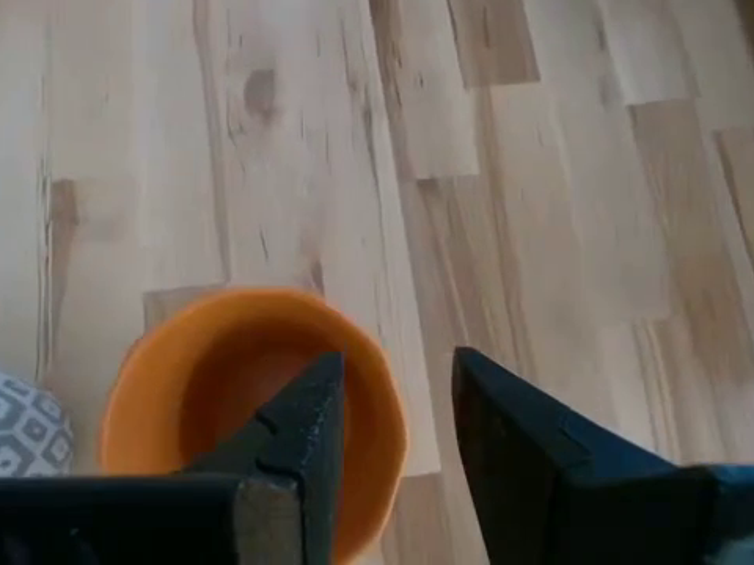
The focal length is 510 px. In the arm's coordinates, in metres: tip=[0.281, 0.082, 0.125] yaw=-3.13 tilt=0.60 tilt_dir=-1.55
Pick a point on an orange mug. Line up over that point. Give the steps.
Orange mug: pixel (212, 363)
Spot straight below the gripper: (390, 379)
Gap right in the picture ≈ -0.068 m
Gap up in the picture ≈ 0.010 m
Picture right, in the arm's axes = (cos(yaw), sin(yaw)) = (cos(-3.13), sin(-3.13)) = (-1.000, -0.012)
Picture up, in the arm's axes = (-sin(yaw), cos(yaw)) = (0.012, -1.000)
Move = gap right · picture right + gap up · picture up = -0.068 · (-1.000, -0.012) + 0.010 · (0.012, -1.000) = (0.068, -0.009) m
New position = tip + move = (0.281, 0.082) + (0.068, -0.009) = (0.349, 0.073) m
Length of the move = √(0.068² + (-0.009)²) = 0.069 m
Lined up to begin with (within 0.02 m)? 0.069 ≥ 0.02, so no
